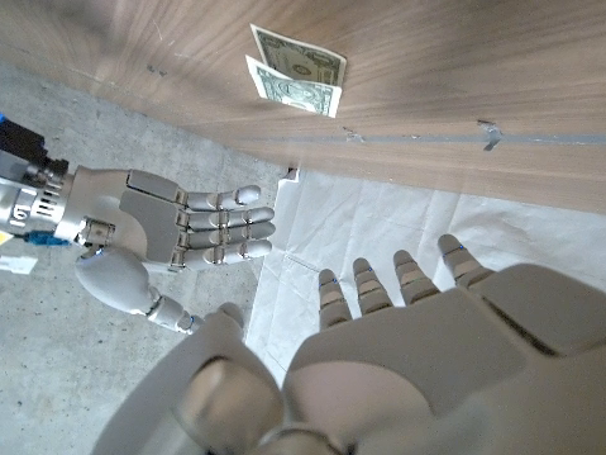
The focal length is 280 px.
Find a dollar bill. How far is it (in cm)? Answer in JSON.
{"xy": [306, 62], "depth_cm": 21.0}
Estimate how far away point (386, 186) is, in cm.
66.9
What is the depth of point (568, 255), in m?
0.40
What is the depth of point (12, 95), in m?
0.58
